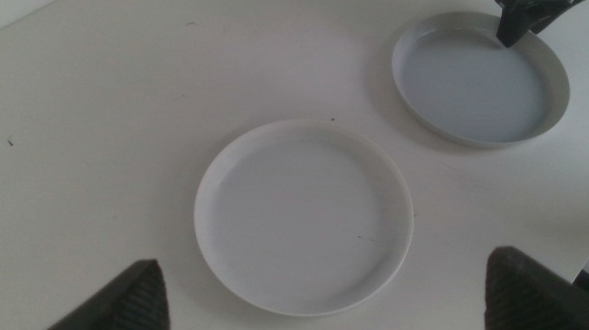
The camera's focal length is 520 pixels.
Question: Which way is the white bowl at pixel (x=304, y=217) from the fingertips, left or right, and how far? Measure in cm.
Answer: 1.1 to the left

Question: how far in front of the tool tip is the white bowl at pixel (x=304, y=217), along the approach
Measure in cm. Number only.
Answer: 32.7

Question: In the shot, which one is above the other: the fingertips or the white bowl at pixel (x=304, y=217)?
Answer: the white bowl at pixel (x=304, y=217)

